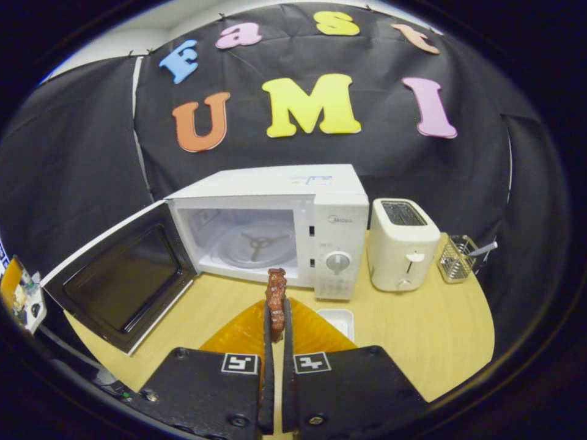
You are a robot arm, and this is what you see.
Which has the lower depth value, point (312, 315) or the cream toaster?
point (312, 315)

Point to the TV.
not in this picture

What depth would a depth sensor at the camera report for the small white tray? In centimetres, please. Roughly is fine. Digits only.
31

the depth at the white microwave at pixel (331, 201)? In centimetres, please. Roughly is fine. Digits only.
28

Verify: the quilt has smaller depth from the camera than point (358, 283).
no quilt visible

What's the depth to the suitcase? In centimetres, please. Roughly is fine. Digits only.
no suitcase visible

